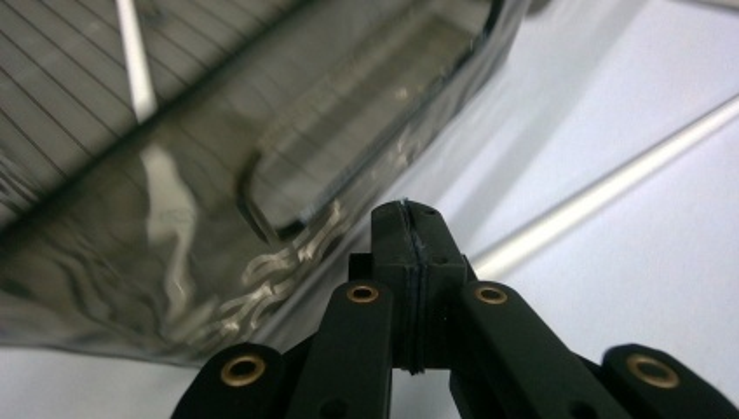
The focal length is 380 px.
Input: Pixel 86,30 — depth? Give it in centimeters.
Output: 16.0
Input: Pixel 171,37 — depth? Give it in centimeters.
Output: 15.6
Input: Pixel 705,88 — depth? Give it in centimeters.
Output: 13.9
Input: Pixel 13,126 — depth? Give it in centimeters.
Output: 14.1
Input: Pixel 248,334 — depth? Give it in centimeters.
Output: 10.9
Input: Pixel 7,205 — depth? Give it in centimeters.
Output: 12.8
